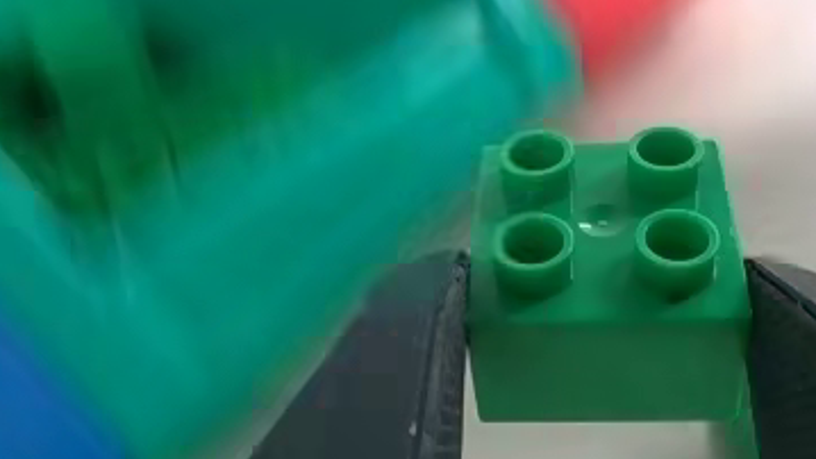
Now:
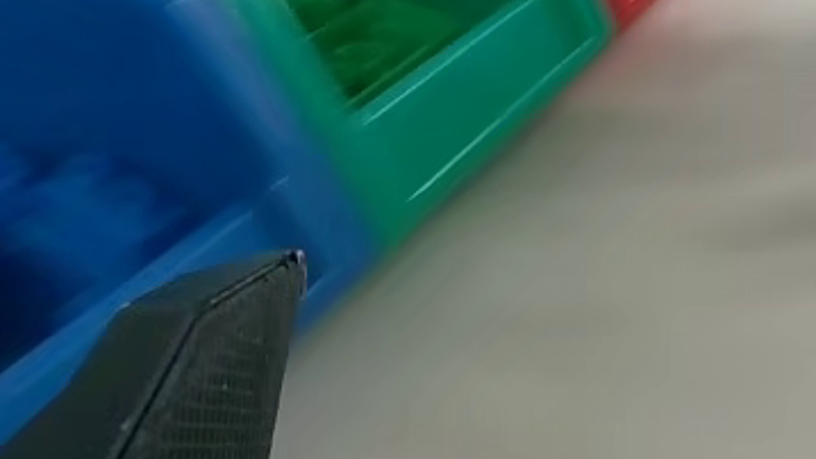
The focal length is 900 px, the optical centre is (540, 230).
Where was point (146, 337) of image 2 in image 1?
on the gripper
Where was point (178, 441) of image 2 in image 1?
on the gripper
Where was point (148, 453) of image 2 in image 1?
on the gripper
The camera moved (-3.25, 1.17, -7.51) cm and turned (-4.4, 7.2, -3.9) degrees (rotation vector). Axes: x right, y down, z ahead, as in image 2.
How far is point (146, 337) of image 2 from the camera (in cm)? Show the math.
Same point in image 1: it moves with the camera, so can't triangulate
Depth ≈ 7.2 cm
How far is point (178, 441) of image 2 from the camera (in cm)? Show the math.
Same point in image 1: it moves with the camera, so can't triangulate
Depth ≈ 6.8 cm
